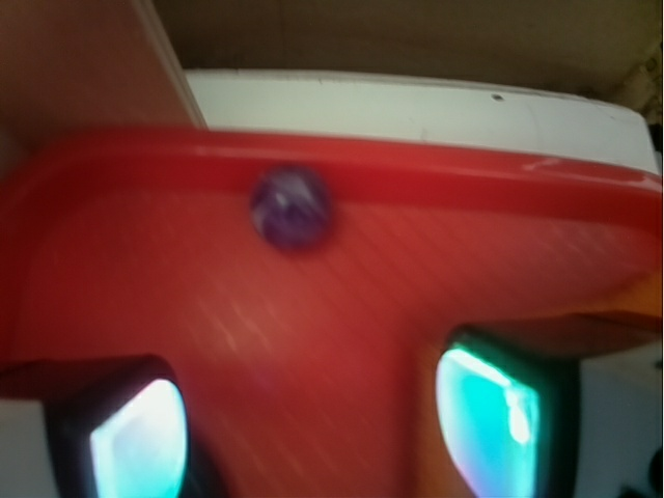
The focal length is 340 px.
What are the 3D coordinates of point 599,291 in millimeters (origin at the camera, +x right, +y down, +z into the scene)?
(103, 13, 117)

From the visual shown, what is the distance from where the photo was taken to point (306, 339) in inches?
4.34

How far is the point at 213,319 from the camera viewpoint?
11.1 cm

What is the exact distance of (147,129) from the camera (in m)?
0.11

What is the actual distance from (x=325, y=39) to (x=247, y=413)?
151 mm

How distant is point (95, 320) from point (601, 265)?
0.18m

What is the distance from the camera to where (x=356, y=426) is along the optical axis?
0.10 metres

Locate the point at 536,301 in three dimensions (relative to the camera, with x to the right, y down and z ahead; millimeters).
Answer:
(77, 16, 115)

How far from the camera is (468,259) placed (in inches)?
4.67

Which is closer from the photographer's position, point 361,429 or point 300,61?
point 361,429

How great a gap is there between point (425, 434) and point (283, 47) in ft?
0.53

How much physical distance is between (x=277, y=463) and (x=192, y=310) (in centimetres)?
5.4

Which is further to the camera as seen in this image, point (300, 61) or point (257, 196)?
point (300, 61)

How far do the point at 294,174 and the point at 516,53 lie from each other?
0.12m

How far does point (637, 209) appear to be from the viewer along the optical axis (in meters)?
0.12

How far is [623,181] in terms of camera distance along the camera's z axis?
116mm

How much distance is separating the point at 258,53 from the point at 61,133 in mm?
89

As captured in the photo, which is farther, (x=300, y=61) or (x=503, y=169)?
(x=300, y=61)

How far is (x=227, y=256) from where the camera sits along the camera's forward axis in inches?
4.58

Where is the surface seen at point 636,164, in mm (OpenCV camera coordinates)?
(144, -40, 139)

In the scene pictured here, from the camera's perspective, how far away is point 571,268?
0.12 metres
